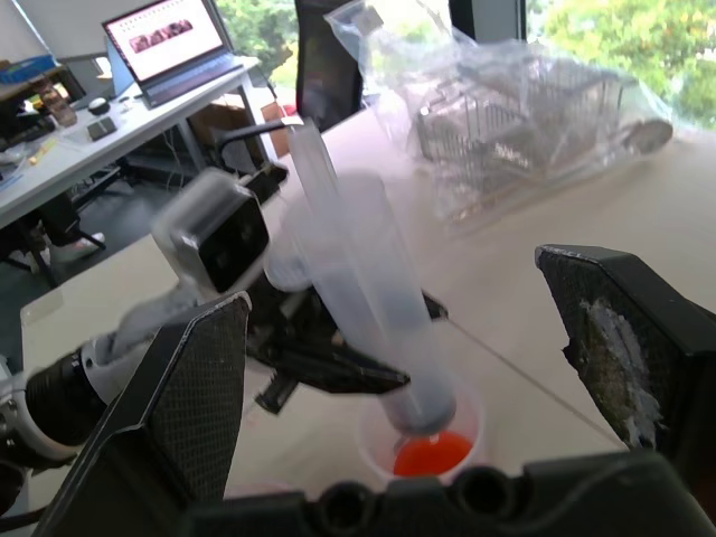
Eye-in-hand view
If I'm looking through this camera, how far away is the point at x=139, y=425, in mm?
Its depth is about 61 millimetres.
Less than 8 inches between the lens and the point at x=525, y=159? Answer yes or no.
No.
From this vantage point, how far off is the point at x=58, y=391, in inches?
Roughly 11 inches from the viewpoint.
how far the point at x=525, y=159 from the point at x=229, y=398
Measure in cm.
About 45 centimetres, straight-line.
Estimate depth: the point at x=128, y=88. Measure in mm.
Looks like 1622 millimetres.
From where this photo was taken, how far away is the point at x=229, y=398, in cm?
The depth is 9 centimetres.
